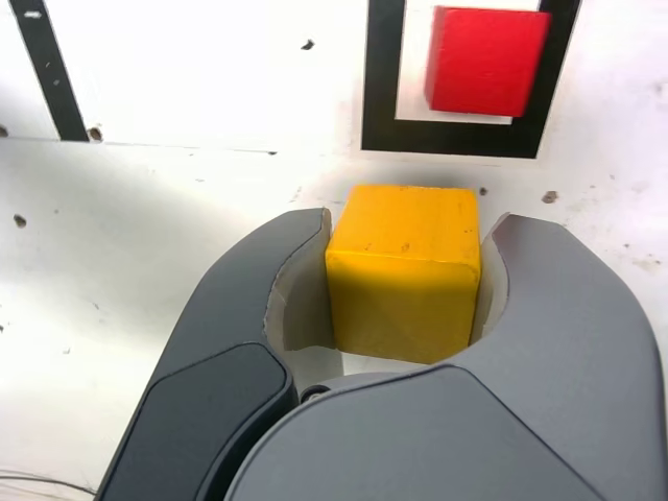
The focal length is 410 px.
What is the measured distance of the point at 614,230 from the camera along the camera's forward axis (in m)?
0.24

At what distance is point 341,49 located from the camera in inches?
8.18

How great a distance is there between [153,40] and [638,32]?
24.0cm

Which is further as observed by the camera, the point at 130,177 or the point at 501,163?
the point at 130,177

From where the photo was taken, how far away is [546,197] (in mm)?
237

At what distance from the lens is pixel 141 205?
273 mm

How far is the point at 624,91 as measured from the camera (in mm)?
202

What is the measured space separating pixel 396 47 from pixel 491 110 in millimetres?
61

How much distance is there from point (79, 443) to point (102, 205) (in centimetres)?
32.8

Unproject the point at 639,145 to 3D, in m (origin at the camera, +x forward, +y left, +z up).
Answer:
(0.215, -0.165, 0.056)

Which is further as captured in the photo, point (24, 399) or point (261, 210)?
point (24, 399)

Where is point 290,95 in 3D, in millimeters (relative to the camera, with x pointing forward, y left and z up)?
(223, 22, 85)

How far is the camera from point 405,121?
0.733 feet

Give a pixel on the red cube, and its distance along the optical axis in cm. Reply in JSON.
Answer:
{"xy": [485, 60], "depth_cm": 16.7}

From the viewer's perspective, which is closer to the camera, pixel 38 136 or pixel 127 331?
pixel 38 136

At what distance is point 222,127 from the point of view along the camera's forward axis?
238mm

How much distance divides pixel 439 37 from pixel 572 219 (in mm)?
141

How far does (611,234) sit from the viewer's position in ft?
0.80
